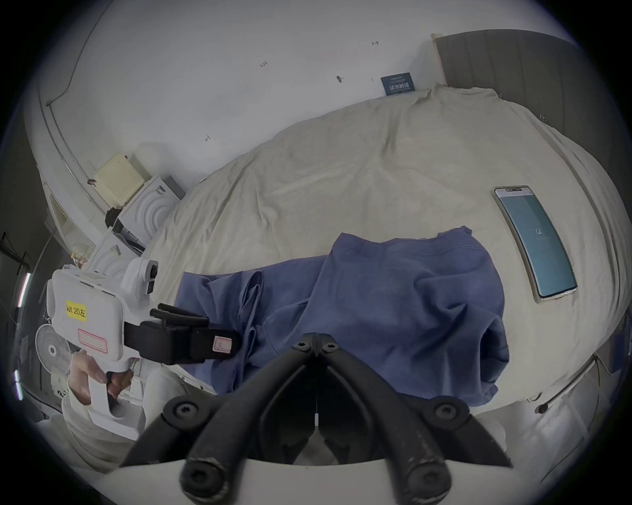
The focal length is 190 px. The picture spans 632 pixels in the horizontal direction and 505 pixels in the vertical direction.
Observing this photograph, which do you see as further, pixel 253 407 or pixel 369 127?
pixel 369 127

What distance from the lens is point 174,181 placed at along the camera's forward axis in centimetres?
138.1

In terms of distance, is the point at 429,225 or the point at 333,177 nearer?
the point at 429,225

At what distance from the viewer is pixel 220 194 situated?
2.054 feet

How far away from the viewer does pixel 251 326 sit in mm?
209

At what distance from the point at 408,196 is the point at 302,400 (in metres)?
0.260

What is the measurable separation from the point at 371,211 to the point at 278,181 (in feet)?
0.944

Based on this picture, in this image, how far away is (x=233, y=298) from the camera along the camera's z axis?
0.236m

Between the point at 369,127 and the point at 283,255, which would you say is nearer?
the point at 283,255

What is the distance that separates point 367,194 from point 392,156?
0.112 m

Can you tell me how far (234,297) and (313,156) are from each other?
1.322 feet

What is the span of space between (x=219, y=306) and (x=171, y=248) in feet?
1.799

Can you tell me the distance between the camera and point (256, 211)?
15.71 inches

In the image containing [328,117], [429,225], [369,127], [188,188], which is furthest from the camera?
[188,188]

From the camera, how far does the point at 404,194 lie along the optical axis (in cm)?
24.0

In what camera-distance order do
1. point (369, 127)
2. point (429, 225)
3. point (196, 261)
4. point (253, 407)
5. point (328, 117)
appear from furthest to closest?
point (328, 117), point (369, 127), point (196, 261), point (429, 225), point (253, 407)

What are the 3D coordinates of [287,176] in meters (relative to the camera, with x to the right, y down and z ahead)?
(-0.071, -0.188, 0.439)

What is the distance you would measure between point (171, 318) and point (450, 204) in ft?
1.125

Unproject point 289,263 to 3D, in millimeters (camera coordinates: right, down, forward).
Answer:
(-35, 14, 249)

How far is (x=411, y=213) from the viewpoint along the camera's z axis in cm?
22.0

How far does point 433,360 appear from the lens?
0.372ft

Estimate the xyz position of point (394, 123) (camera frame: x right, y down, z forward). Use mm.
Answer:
(204, -339, 389)

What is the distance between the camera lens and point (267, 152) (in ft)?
2.397
